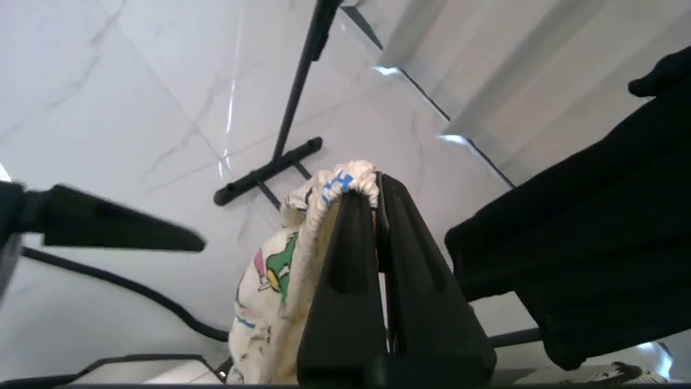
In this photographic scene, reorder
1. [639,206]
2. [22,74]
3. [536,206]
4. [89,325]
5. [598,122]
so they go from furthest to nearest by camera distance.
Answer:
[598,122], [22,74], [89,325], [536,206], [639,206]

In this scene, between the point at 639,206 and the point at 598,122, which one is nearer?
the point at 639,206

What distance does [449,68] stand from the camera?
1395 millimetres

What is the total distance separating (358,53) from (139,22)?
82.2 centimetres

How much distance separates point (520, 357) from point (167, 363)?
1.011 meters

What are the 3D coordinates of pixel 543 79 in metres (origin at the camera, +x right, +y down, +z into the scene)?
(0.686, -0.401, 1.188)

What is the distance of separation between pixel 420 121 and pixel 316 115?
442 mm

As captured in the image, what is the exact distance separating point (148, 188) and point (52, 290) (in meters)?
0.307

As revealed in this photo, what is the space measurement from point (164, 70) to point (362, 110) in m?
0.690

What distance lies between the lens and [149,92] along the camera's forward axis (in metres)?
1.065

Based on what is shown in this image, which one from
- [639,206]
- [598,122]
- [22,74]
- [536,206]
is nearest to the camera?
[639,206]

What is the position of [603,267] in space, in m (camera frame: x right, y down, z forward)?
(0.299, 0.081, 0.399)

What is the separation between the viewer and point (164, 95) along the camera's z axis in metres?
1.078

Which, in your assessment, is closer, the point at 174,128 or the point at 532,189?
the point at 532,189

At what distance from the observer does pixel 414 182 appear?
1.273 metres

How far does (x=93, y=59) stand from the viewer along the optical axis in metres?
1.050

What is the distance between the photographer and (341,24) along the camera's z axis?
5.098 ft

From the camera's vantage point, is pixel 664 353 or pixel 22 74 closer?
pixel 22 74

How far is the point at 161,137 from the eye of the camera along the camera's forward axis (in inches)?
39.72

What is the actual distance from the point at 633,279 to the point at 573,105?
3.295 feet

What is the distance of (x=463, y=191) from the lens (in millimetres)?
1329

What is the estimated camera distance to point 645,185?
15.38 inches

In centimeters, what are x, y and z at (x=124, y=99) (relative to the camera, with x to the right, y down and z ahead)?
(-64.2, -28.5, 102.4)
